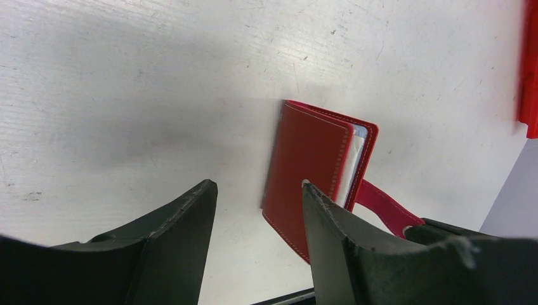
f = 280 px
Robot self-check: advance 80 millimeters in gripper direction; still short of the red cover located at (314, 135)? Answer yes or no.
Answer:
no
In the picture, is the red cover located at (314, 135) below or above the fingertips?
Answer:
above
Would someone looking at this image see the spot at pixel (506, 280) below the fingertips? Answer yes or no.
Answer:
yes
